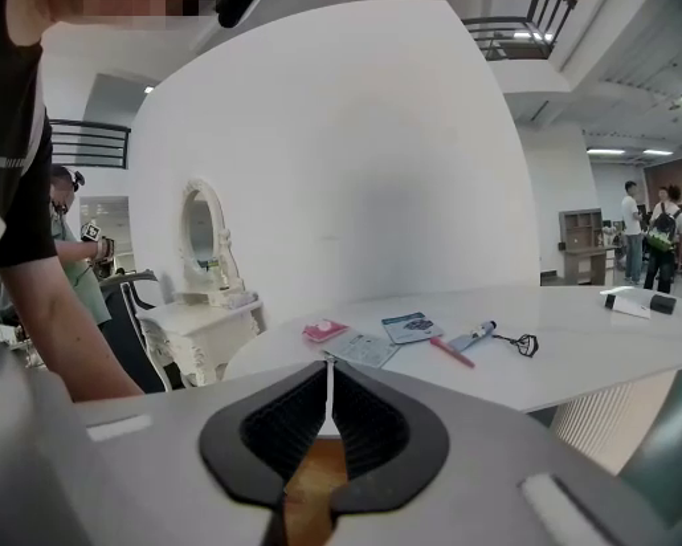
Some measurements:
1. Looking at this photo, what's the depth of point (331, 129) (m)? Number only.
0.723
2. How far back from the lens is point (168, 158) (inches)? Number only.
50.6
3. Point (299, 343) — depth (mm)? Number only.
487
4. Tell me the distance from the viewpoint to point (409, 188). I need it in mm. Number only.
660
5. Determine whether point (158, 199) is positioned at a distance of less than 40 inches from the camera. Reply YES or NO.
NO
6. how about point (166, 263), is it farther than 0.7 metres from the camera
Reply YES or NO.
YES
